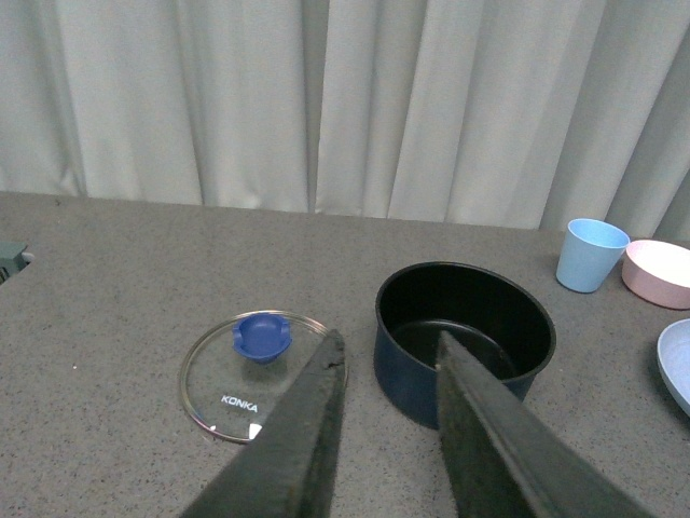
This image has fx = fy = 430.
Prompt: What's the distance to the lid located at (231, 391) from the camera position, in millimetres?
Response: ~417 mm

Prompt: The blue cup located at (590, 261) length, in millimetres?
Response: ~103 mm

